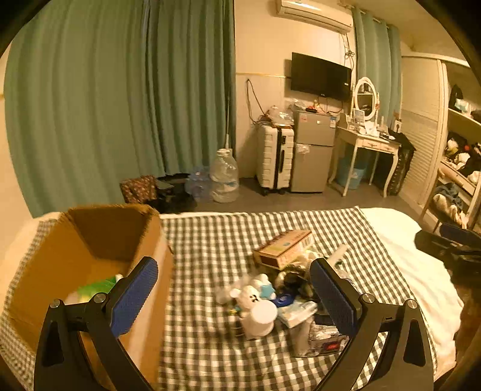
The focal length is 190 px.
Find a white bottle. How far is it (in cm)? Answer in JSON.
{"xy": [224, 173], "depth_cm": 147.5}
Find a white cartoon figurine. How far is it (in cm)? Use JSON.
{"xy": [261, 283], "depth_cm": 26.9}
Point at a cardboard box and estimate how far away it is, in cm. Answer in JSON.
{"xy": [283, 250], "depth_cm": 30.6}
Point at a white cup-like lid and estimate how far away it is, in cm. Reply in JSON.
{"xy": [263, 312], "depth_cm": 18.5}
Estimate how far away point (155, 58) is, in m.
1.33
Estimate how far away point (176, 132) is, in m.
1.83
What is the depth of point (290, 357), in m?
0.19
